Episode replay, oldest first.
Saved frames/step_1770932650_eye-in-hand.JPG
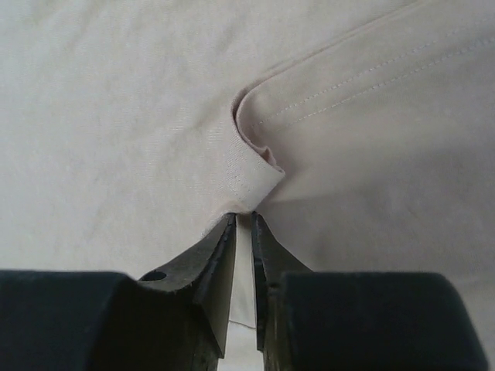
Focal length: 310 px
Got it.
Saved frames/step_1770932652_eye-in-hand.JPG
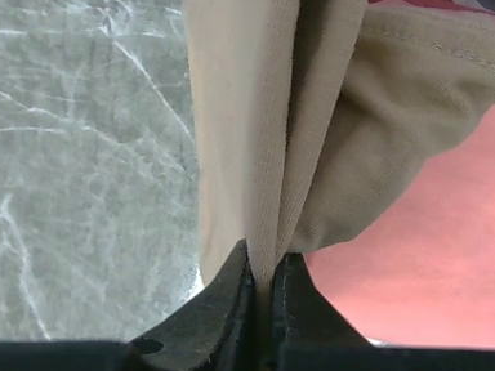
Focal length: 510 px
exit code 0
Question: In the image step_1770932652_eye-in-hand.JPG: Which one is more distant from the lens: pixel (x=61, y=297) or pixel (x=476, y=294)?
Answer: Pixel (x=61, y=297)

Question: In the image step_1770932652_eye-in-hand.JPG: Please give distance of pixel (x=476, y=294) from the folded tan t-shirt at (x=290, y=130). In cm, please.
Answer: 23.6 cm

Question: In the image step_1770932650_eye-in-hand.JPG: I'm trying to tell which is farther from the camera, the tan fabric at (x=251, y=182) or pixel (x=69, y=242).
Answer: Pixel (x=69, y=242)

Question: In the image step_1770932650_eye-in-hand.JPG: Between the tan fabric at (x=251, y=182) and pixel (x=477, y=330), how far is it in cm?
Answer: 12.3 cm

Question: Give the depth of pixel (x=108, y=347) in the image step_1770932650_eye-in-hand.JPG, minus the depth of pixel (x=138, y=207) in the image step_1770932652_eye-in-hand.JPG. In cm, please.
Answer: -37.9 cm

